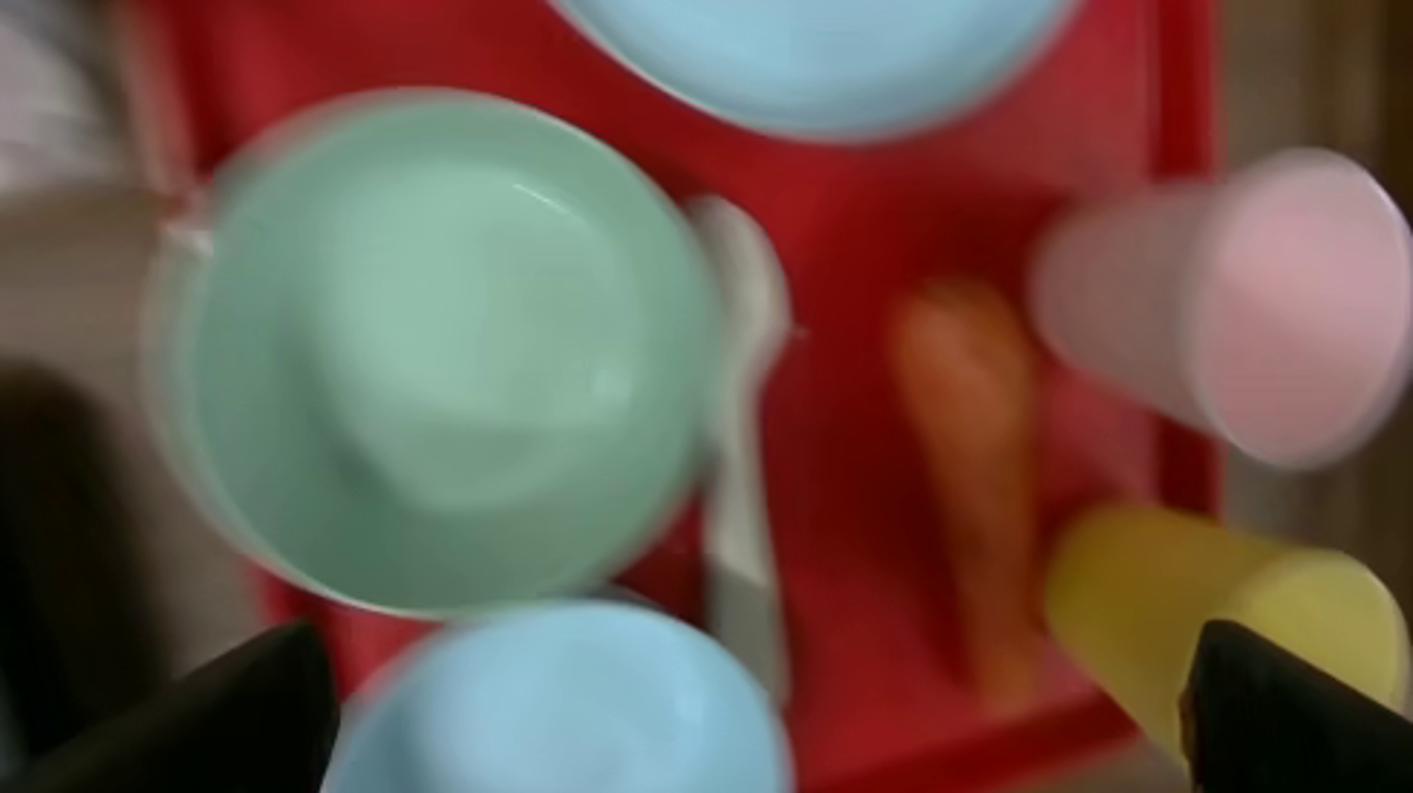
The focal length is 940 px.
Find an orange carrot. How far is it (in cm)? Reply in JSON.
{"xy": [961, 344], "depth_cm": 26.2}
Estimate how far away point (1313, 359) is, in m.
0.241
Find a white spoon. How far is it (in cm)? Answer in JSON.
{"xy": [739, 537], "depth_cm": 28.1}
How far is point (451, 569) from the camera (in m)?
0.234
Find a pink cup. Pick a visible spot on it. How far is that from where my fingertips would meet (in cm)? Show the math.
Where the fingertips would meet: at (758, 669), depth: about 9.5 cm
Pink cup: at (1224, 292), depth: about 22.6 cm
Forward = object depth - fingertip depth = 22.6 - 9.5 = 13.1 cm
Right of the fingertips: about 11.2 cm
Down from the fingertips: about -4.5 cm
Distance = sqrt(forward^2 + right^2 + down^2) = sqrt(13.1^2 + 11.2^2 + (-4.5)^2) = 17.8 cm
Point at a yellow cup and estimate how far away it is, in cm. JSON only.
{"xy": [1154, 575], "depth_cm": 27.3}
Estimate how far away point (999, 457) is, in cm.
27.5
